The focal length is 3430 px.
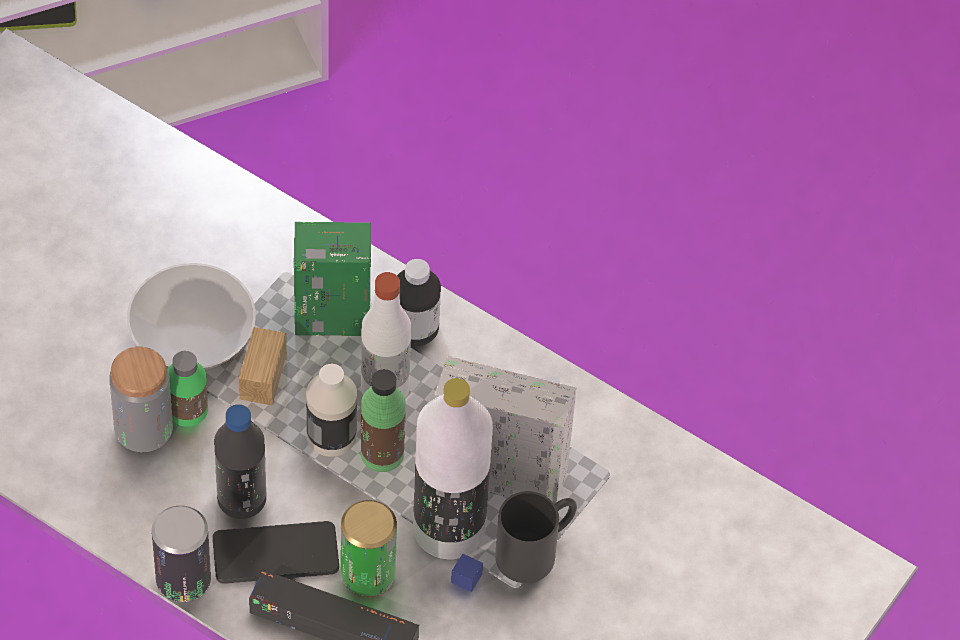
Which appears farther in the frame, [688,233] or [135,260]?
[688,233]

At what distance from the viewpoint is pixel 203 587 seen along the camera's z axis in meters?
4.080

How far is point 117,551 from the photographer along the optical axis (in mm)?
4126

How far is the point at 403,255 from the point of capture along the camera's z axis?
5.180 metres

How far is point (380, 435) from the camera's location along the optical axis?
412.8 centimetres

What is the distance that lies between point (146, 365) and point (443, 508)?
402mm

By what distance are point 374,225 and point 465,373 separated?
3.875 ft

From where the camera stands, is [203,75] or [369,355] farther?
[203,75]

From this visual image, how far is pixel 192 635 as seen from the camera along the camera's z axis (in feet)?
15.761

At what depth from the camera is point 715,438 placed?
5016 millimetres

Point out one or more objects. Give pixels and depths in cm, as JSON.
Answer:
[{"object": "phone", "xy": [275, 551], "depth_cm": 412.4}]

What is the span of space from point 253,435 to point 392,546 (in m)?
0.210

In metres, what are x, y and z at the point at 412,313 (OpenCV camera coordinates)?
(-0.084, -0.008, 4.243)

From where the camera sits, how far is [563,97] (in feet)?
17.581

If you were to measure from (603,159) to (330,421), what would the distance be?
1.267m

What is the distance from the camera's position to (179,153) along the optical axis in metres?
4.462

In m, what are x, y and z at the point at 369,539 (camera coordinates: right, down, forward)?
(-0.129, 0.257, 4.006)

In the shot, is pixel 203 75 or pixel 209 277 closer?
pixel 209 277
